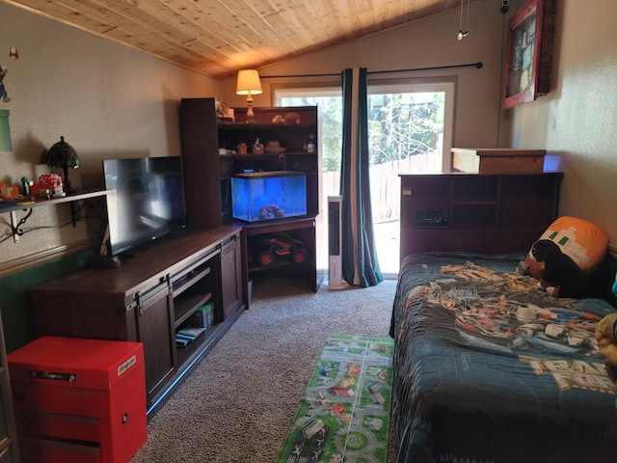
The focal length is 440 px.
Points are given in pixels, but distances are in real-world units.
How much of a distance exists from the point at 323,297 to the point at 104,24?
2.85 meters

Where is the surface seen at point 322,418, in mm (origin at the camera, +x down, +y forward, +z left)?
(1012, 2387, -76)

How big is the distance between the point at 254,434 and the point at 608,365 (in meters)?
1.63

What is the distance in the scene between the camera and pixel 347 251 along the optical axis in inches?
185

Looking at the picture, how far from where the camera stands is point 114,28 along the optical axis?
272 cm

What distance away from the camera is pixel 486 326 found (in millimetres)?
2133

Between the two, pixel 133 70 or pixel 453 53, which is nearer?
pixel 133 70

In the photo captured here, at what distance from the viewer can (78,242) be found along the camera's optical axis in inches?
103

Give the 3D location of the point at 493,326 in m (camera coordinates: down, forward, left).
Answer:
(0.46, 2.13, -0.90)

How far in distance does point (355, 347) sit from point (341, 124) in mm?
2483

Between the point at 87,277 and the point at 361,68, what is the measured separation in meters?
3.32

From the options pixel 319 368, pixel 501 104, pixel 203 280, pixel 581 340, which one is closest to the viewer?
pixel 581 340

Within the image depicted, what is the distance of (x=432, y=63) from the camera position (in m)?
4.42

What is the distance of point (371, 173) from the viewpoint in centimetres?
477

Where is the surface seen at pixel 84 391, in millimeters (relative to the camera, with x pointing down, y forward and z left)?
(694, 1913, 974)

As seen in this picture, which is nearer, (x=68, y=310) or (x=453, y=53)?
(x=68, y=310)

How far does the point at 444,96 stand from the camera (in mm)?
4496

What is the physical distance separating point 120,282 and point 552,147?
317 centimetres

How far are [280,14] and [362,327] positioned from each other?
247 cm

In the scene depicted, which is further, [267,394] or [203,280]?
[203,280]

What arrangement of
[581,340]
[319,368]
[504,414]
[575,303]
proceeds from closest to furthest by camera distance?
[504,414] < [581,340] < [575,303] < [319,368]

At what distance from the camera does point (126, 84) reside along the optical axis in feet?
10.1

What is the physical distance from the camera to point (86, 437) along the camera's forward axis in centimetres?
195
